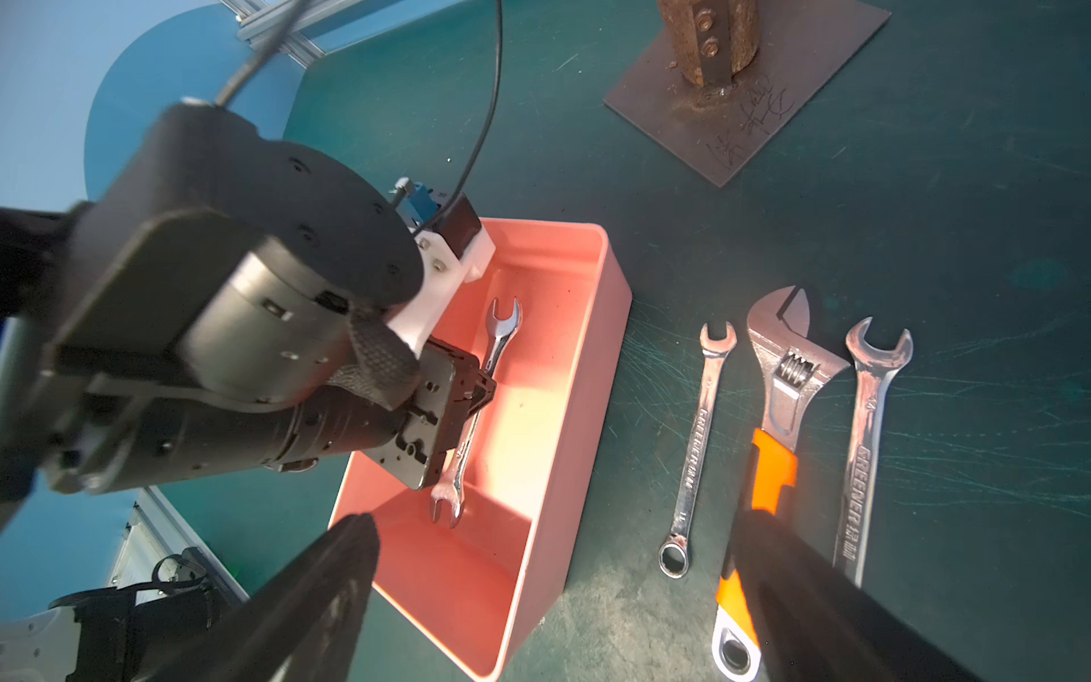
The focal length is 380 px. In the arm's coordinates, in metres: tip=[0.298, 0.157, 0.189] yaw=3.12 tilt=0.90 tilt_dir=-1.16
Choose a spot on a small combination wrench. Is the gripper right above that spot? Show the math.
Small combination wrench: pixel (699, 437)
Where the gripper would land: (675, 503)
Offset right in the image ≈ 0.019 m
Offset up in the image ≈ 0.037 m
Image right, in the arm's axes = (cos(yaw), sin(yaw)) = (cos(3.12), sin(3.12)) = (-1.000, 0.022)
Image up, in the arm's axes = (-sin(yaw), cos(yaw)) = (-0.022, -1.000)
Move = offset right * image right + offset up * image up = 0.019 * (-1.000, 0.022) + 0.037 * (-0.022, -1.000) = (-0.020, -0.037) m
Goal = tip + move = (0.298, 0.157) + (-0.020, -0.037) = (0.278, 0.120) m
Length of the move = sqrt((-0.020)^2 + (-0.037)^2) = 0.042 m
Lined up (within 0.02 m)? 0.042 >= 0.02, so no
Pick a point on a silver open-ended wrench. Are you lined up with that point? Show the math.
Silver open-ended wrench: pixel (502, 331)
Where the gripper would land: (675, 503)
Offset right in the image ≈ -0.132 m
Offset up in the image ≈ 0.125 m
Image right, in the arm's axes = (cos(yaw), sin(yaw)) = (cos(3.12), sin(3.12)) = (-1.000, 0.022)
Image up, in the arm's axes = (-sin(yaw), cos(yaw)) = (-0.022, -1.000)
Move = offset right * image right + offset up * image up = -0.132 * (-1.000, 0.022) + 0.125 * (-0.022, -1.000) = (0.129, -0.128) m
Goal = tip + move = (0.298, 0.157) + (0.129, -0.128) = (0.427, 0.029) m
Length of the move = sqrt(0.129^2 + (-0.128)^2) = 0.182 m
Lined up (within 0.02 m)? 0.182 >= 0.02, so no
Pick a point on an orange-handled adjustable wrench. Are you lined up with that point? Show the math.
Orange-handled adjustable wrench: pixel (780, 414)
Where the gripper would land: (675, 503)
Offset right in the image ≈ 0.066 m
Offset up in the image ≈ 0.049 m
Image right, in the arm's axes = (cos(yaw), sin(yaw)) = (cos(3.12), sin(3.12)) = (-1.000, 0.022)
Image up, in the arm's axes = (-sin(yaw), cos(yaw)) = (-0.022, -1.000)
Move = offset right * image right + offset up * image up = 0.066 * (-1.000, 0.022) + 0.049 * (-0.022, -1.000) = (-0.067, -0.048) m
Goal = tip + move = (0.298, 0.157) + (-0.067, -0.048) = (0.231, 0.109) m
Length of the move = sqrt((-0.067)^2 + (-0.048)^2) = 0.082 m
Lined up (within 0.02 m)? 0.082 >= 0.02, so no
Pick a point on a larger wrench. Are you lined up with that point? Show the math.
Larger wrench: pixel (867, 425)
Where the gripper would land: (675, 503)
Offset right in the image ≈ 0.106 m
Offset up in the image ≈ 0.041 m
Image right, in the arm's axes = (cos(yaw), sin(yaw)) = (cos(3.12), sin(3.12)) = (-1.000, 0.022)
Image up, in the arm's axes = (-sin(yaw), cos(yaw)) = (-0.022, -1.000)
Move = offset right * image right + offset up * image up = 0.106 * (-1.000, 0.022) + 0.041 * (-0.022, -1.000) = (-0.107, -0.039) m
Goal = tip + move = (0.298, 0.157) + (-0.107, -0.039) = (0.191, 0.118) m
Length of the move = sqrt((-0.107)^2 + (-0.039)^2) = 0.114 m
Lined up (within 0.02 m)? 0.114 >= 0.02, so no
